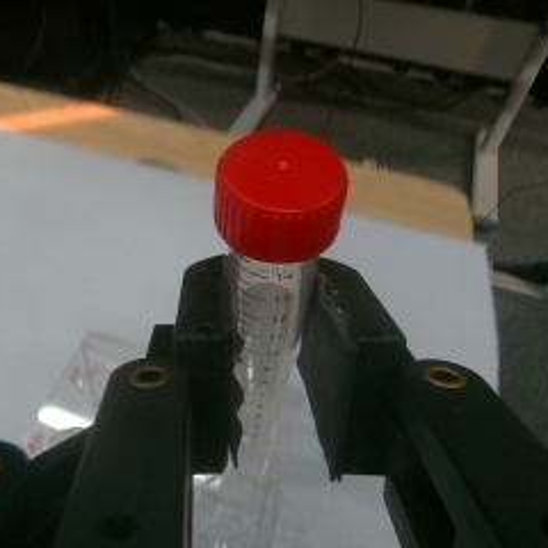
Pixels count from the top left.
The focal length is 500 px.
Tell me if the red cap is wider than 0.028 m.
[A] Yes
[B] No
[B] No
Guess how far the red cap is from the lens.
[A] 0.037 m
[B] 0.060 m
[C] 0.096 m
[B] 0.060 m
